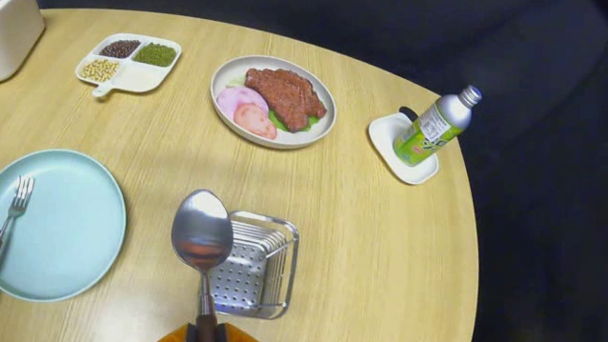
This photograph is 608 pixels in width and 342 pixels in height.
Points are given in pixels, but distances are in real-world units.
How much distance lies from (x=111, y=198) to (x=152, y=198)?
4.9 centimetres

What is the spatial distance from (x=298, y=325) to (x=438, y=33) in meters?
0.708

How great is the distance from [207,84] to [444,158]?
0.450m

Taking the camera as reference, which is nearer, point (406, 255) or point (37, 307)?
point (37, 307)

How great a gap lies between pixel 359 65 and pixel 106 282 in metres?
0.637

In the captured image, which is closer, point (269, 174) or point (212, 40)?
point (269, 174)

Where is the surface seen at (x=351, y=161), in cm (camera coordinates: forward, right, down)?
(47.0, 7.2, -1.7)

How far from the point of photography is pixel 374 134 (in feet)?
1.650

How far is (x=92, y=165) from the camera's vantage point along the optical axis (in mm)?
305

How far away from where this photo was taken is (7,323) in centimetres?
18.2

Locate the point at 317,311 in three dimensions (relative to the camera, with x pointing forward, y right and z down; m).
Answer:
(0.336, 0.026, 0.185)

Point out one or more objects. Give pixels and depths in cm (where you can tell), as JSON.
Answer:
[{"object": "brown handle", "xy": [1, 235], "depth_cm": 21.4}, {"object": "wire cutlery holder", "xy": [264, 266]}, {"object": "polished metal spoon", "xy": [202, 233], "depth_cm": 17.5}, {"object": "round pale blue plate", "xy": [66, 235], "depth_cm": 26.4}, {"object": "round pale wooden table", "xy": [380, 264], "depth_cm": 39.8}]

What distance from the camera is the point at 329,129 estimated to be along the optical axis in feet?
1.466

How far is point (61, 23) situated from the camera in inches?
17.65

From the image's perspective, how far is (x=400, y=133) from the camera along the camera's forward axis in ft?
1.625

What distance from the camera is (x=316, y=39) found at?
2.187 ft

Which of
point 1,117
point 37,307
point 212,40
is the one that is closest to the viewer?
point 37,307

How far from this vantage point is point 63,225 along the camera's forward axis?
268 mm
